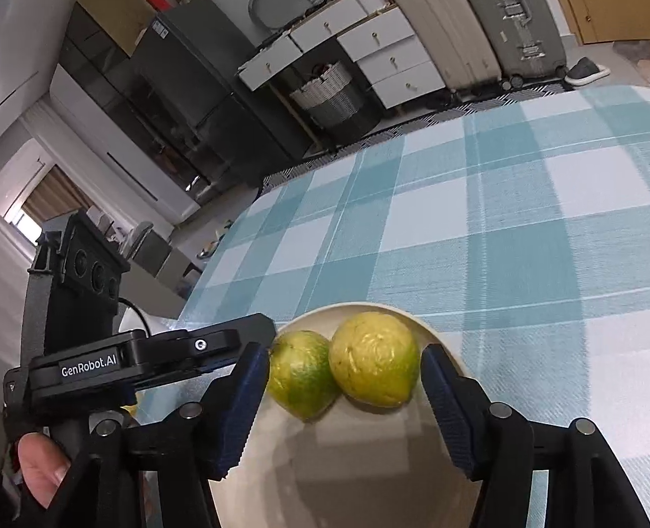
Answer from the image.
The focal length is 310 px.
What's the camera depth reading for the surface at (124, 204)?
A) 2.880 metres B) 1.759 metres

A) 2.880 metres

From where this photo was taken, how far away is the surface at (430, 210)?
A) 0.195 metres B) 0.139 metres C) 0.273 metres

C) 0.273 metres

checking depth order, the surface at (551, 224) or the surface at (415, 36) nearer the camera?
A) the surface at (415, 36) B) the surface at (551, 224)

B) the surface at (551, 224)

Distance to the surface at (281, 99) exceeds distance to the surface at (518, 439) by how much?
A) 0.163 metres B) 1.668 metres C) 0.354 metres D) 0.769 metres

B) 1.668 metres

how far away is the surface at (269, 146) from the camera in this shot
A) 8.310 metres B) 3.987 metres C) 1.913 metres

C) 1.913 metres

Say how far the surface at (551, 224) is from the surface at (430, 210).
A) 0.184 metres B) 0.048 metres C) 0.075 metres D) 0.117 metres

D) 0.117 metres

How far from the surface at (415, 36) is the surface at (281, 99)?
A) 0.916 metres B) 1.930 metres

A) 0.916 metres

